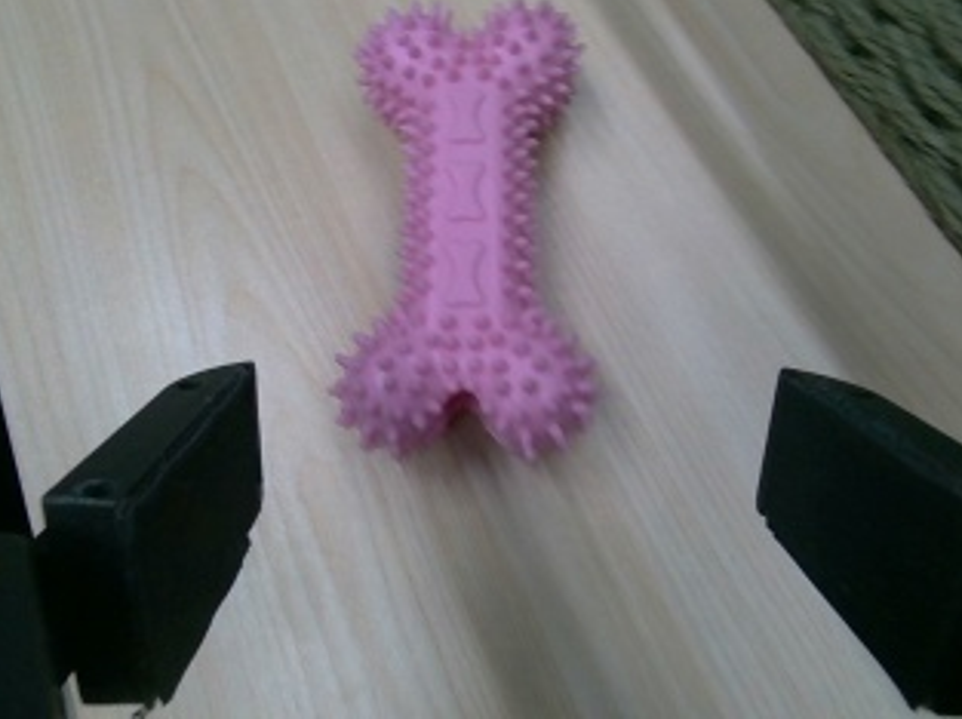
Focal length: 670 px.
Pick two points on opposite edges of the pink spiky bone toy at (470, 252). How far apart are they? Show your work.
True size ≈ 9.7 cm
Edges: (463, 410), (480, 29)
Size in pixels = √((480 - 463)² + (410 - 29)²) = 381 px
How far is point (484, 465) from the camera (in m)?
0.164
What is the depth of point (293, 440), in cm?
17.0
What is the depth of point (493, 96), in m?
0.165
